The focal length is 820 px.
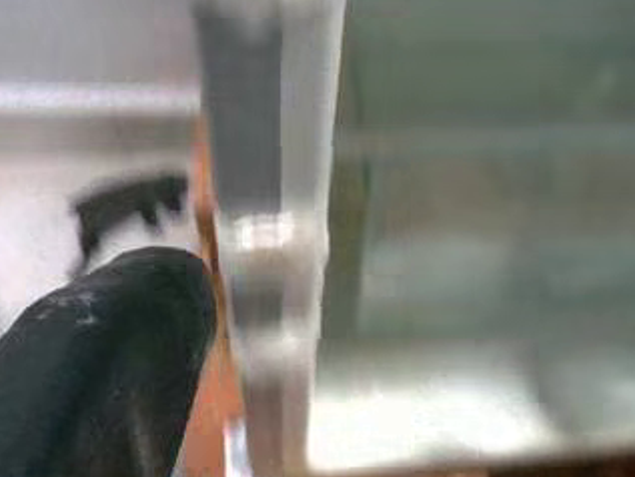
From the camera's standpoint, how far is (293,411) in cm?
38.9

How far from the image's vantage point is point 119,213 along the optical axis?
2.816ft

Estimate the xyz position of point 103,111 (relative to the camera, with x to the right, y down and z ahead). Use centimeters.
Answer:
(-21.1, -12.6, 83.8)

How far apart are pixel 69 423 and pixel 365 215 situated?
1.129 ft

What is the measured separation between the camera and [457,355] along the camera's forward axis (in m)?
0.533

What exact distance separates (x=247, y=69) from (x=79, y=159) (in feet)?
2.449

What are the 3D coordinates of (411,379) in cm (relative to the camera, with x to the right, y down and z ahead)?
(6.1, 9.2, 52.6)

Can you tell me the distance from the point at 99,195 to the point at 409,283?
47.6 cm

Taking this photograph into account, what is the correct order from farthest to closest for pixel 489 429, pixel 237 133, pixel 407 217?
pixel 489 429, pixel 407 217, pixel 237 133

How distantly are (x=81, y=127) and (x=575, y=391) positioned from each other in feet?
1.862

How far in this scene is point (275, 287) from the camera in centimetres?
27.5

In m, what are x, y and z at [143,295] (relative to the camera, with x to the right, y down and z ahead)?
(-0.017, 0.006, 0.085)

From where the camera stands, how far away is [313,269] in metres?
0.275

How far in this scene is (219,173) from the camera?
0.716ft

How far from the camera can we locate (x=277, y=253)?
256 millimetres

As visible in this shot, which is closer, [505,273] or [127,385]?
[127,385]

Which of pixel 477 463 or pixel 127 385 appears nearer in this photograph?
pixel 127 385

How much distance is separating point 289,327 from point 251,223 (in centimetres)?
7.5

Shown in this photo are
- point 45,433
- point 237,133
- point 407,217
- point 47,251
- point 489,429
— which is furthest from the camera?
point 47,251

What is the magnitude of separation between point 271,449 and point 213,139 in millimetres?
286

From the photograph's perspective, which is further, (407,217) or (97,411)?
(407,217)

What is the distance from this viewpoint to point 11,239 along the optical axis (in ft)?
2.793

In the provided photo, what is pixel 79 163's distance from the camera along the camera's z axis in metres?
0.887
